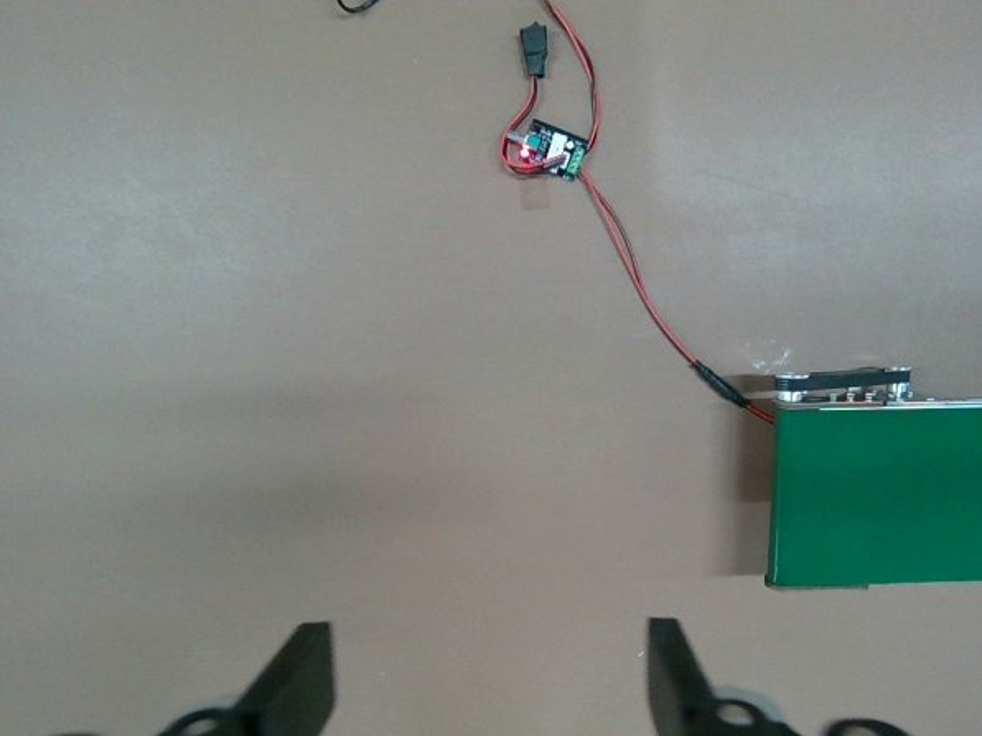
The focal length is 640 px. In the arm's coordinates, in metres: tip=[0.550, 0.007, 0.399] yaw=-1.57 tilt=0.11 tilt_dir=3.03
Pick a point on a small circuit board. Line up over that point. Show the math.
Small circuit board: pixel (547, 152)
Spot straight below the gripper: (526, 384)
Gap right in the image ≈ 0.022 m
Gap up in the image ≈ 0.194 m
Image right, in the arm's axes = (cos(yaw), sin(yaw)) = (cos(-1.57), sin(-1.57)) = (0.001, -1.000)
Image up, in the arm's axes = (-sin(yaw), cos(yaw)) = (1.000, 0.001)
Move = gap right × image right + gap up × image up = 0.022 × (0.001, -1.000) + 0.194 × (1.000, 0.001) = (0.194, -0.022) m
Goal = tip + move = (0.550, 0.007) + (0.194, -0.022) = (0.744, -0.015) m
Length of the move = √(0.194² + (-0.022)²) = 0.195 m
Already lined up (within 0.02 m)? 0.195 ≥ 0.02, so no
